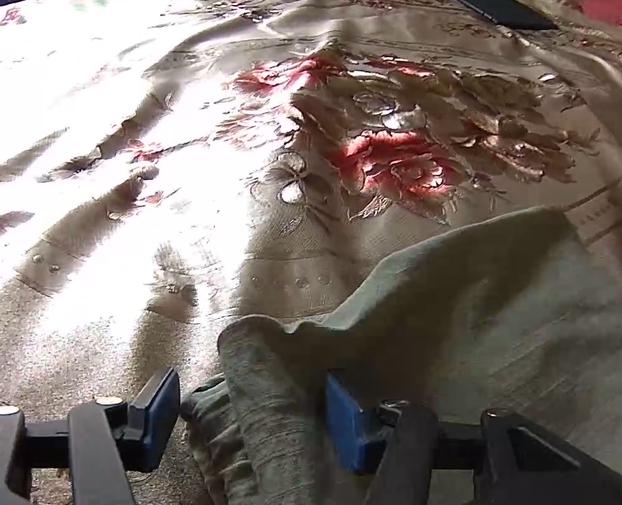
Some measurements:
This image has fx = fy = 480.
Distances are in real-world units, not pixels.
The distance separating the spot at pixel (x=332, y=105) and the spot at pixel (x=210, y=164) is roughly 119 millimeters.
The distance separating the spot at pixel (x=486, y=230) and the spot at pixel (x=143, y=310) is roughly 153 millimeters.
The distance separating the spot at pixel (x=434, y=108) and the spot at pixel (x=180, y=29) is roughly 345 millimeters.
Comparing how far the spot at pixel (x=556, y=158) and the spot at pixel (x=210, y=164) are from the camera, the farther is the spot at pixel (x=556, y=158).
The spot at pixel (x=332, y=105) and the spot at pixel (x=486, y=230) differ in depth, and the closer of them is the spot at pixel (x=486, y=230).
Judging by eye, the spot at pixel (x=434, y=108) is 390 millimeters from the camera.
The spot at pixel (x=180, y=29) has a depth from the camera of 541 millimeters.
